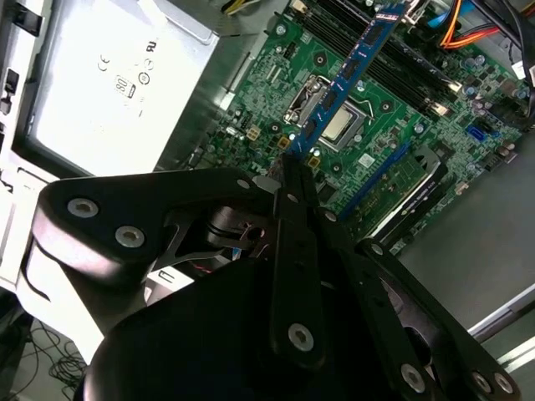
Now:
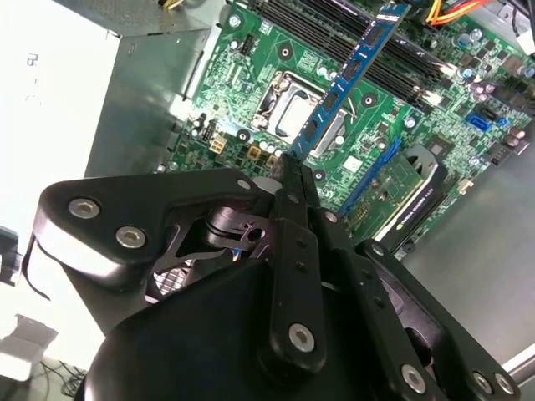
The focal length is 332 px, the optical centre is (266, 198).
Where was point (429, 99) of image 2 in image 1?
[437, 110]
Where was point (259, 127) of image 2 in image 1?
[290, 121]
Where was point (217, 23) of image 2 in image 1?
[265, 30]
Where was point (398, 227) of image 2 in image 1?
[403, 213]
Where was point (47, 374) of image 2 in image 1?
[37, 354]
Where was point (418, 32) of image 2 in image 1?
[432, 53]
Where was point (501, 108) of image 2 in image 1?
[497, 123]
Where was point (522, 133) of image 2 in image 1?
[512, 145]
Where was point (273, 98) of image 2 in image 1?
[305, 97]
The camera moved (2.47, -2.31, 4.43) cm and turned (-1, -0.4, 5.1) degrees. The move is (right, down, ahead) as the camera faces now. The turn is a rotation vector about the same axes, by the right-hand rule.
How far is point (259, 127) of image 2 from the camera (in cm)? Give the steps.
In image 1: (290, 121)
Lens distortion: small
With the camera's turn undone = (290, 121) rotated by (1, 0.4, -5.1) degrees = (285, 113)
Shift in x = 285 − 259 = 26 px
Pixels from centre = 285 − 266 = 19 px
Depth = (focal length × move right − pixels from centre × move ahead) ÷ shift = (332 × 2.47 − 19 × 4.43) ÷ 26 = (820.04 − 84.17) ÷ 26 = 735.87 ÷ 26 = 28.3 cm
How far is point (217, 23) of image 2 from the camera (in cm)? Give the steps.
In image 1: (265, 30)
Lens distortion: small
With the camera's turn undone = (265, 30) rotated by (1, 0.4, -5.1) degrees = (252, 23)
Shift in x = 252 − 217 = 35 px
Pixels from centre = 252 − 266 = -14 px
Depth = (focal length × move right − pixels from centre × move ahead) ÷ shift = (332 × 2.47 − (-14) × 4.43) ÷ 35 = (820.04 − (-62.02)) ÷ 35 = 882.06 ÷ 35 = 25.2 cm
